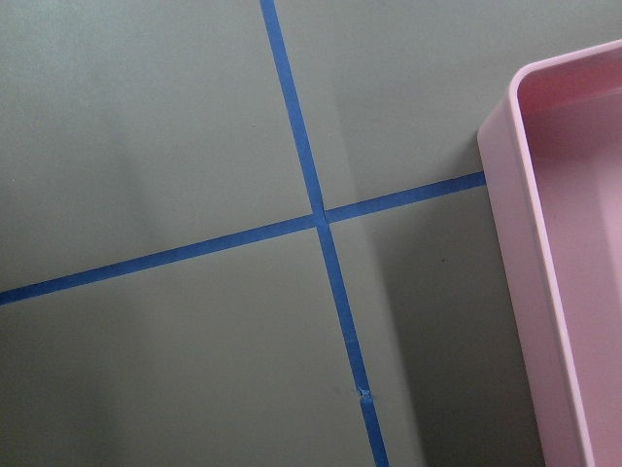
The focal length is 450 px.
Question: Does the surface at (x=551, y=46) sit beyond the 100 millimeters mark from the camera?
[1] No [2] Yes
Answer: 2

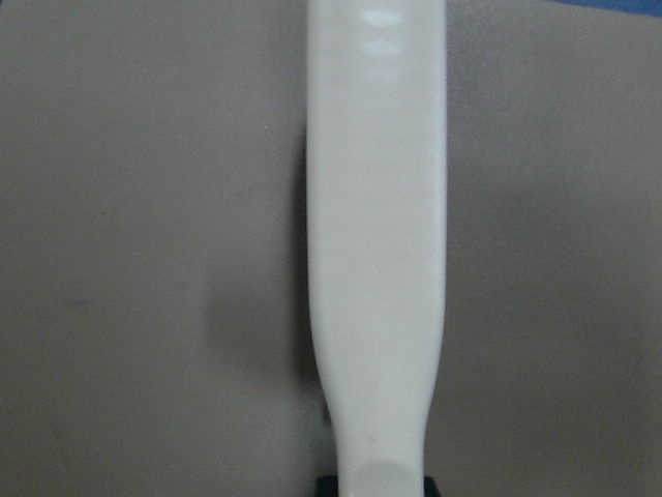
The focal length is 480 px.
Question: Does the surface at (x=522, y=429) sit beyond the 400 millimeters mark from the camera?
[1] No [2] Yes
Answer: 1

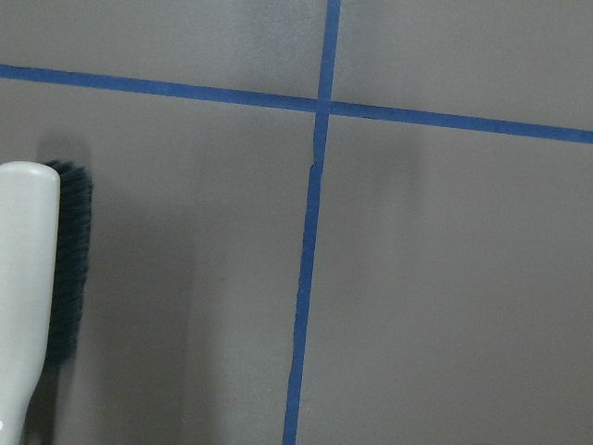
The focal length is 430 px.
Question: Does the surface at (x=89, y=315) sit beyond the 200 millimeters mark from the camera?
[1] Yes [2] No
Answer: 1

